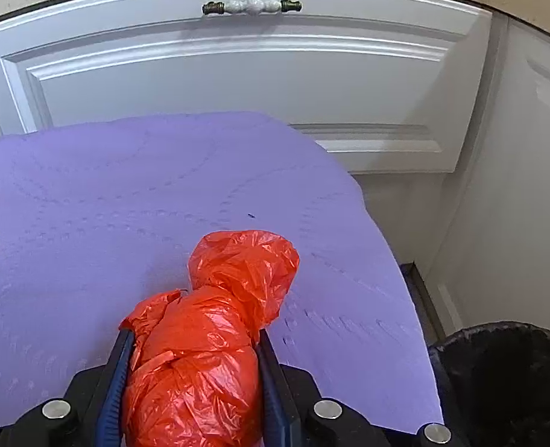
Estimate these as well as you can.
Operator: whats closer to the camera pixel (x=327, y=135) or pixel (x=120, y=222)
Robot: Pixel (x=120, y=222).
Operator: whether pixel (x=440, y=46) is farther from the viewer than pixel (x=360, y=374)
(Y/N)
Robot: Y.
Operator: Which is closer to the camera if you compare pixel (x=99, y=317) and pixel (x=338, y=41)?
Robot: Pixel (x=99, y=317).
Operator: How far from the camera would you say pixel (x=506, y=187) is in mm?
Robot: About 543 millimetres.
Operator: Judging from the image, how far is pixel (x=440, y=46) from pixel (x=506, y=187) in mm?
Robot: About 249 millimetres.
